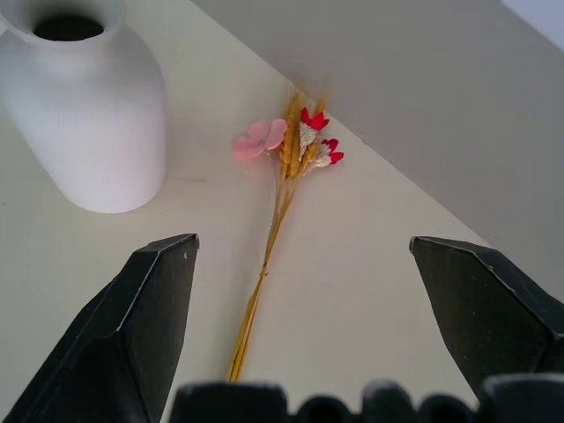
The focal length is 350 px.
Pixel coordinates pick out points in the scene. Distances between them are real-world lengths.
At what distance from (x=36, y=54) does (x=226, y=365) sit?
20.8 centimetres

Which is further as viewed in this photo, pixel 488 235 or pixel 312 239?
pixel 488 235

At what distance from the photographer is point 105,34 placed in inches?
5.61

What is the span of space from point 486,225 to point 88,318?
421 millimetres

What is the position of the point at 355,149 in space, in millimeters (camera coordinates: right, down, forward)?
(80, -64, 359)

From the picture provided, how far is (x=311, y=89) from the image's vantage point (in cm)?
37.1

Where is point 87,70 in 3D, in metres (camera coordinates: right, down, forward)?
(-0.083, -0.061, 0.149)

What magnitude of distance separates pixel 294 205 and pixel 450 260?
225mm

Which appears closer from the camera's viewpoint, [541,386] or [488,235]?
[541,386]

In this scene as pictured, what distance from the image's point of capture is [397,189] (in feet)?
1.180

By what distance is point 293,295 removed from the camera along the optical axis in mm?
275

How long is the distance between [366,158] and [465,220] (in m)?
0.132

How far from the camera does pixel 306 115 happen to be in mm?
320

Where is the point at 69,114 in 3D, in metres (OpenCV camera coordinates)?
(-0.097, -0.045, 0.161)

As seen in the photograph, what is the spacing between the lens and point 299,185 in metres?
0.316

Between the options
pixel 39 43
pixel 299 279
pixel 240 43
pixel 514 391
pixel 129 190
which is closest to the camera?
pixel 514 391

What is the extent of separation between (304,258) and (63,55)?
0.212 m

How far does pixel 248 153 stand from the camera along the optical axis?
0.981ft

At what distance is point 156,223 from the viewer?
0.262 m

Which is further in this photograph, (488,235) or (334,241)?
(488,235)

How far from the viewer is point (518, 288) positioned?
6.6 centimetres

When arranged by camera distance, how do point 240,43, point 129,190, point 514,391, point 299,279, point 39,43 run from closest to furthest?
point 514,391, point 39,43, point 129,190, point 299,279, point 240,43

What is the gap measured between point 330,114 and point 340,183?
3.26 inches
